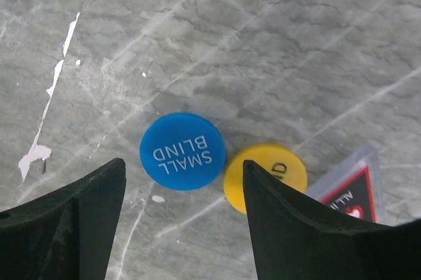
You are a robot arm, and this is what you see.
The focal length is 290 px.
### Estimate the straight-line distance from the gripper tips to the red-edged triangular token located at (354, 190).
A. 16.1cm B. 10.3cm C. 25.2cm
B.

